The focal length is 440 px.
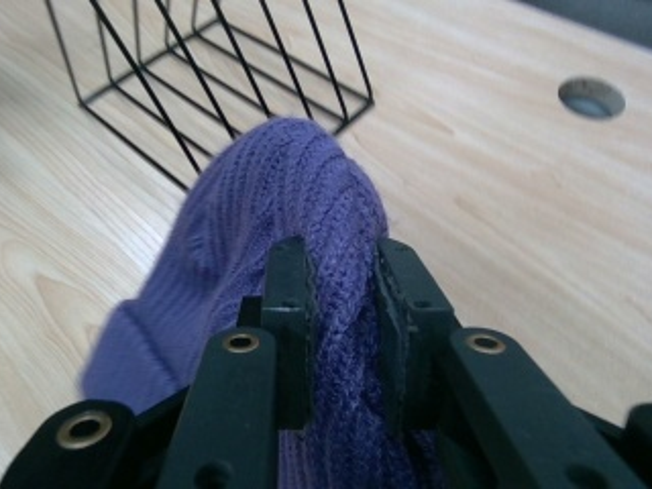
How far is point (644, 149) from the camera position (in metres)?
0.333

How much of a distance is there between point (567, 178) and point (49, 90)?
16.73 inches

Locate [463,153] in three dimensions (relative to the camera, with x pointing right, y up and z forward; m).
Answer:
(0.101, 0.067, 0.332)

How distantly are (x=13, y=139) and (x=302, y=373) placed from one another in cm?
37.9

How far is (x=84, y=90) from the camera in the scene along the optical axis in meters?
0.373

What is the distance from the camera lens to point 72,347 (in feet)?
0.823

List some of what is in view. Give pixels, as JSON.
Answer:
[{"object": "wool", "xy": [278, 204]}]

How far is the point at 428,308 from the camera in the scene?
0.251 ft

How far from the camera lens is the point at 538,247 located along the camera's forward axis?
290mm

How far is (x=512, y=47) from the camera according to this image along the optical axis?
397mm

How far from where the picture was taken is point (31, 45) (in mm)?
410

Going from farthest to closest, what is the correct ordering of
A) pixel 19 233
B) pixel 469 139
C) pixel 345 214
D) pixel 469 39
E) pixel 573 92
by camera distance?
1. pixel 469 39
2. pixel 573 92
3. pixel 469 139
4. pixel 19 233
5. pixel 345 214

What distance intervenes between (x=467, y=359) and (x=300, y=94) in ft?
1.030

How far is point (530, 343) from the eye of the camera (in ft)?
0.844

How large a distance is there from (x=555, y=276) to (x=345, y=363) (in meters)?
0.236

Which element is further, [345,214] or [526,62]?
[526,62]

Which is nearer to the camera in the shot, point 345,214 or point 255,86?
point 345,214

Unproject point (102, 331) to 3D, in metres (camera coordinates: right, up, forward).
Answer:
(-0.128, -0.050, 0.245)
